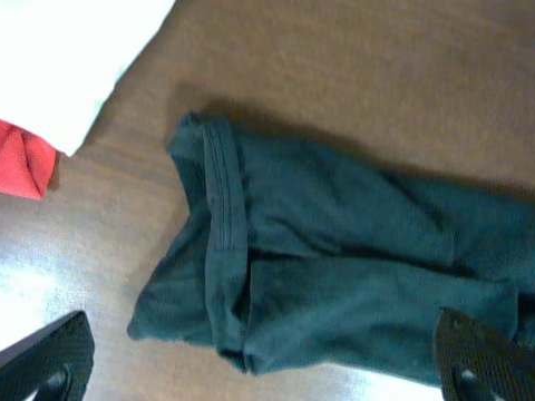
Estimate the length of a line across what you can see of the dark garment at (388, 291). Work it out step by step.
Actual span ≈ 15.1 cm
Endpoints: (369, 367), (418, 179)
Span in the image = sqrt((418 - 369)^2 + (367 - 179)^2) = 194 px
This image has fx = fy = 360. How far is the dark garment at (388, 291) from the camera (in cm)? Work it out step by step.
Depth = focal length * actual span / span in the image = 360 * 15.1 / 194 = 28.0 cm
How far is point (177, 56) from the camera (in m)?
0.271
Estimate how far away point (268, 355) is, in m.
0.270
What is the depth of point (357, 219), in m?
0.266
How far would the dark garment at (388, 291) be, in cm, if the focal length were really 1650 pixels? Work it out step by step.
Depth = focal length * actual span / span in the image = 1650 * 15.1 / 194 = 128.4 cm
